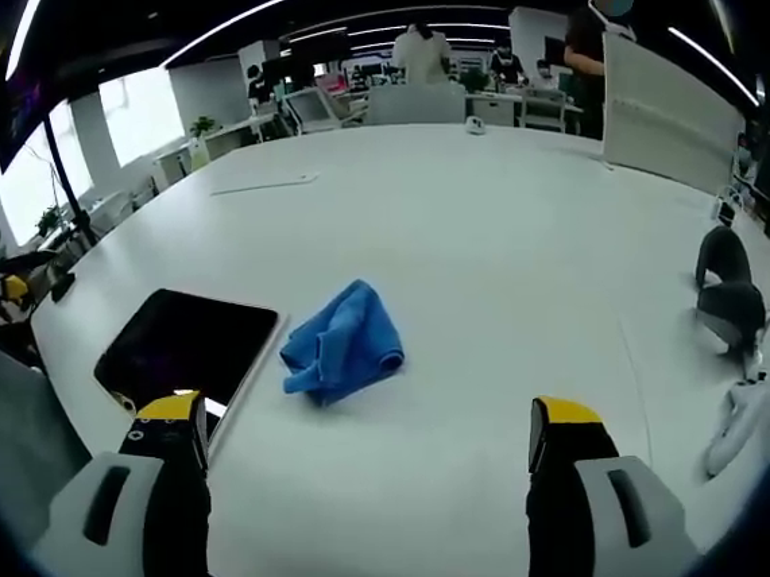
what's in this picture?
A wide-angle view of a white table in an office, with a crumpled blue cloth and a dark-screened tablet-like device in front of two yellow-tipped gripper fingers.

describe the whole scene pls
Two gripper fingers with yellow tips reach over a white table holding a crumpled blue cloth and a flat device with a black screen. Dark grey and white objects sit along the right edge, near a light-coloured divider panel. Behind the table is an office with people, desks, plants and bright windows on the left.

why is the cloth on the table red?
It isn't red, the cloth is blue.

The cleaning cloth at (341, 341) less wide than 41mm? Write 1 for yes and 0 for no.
0

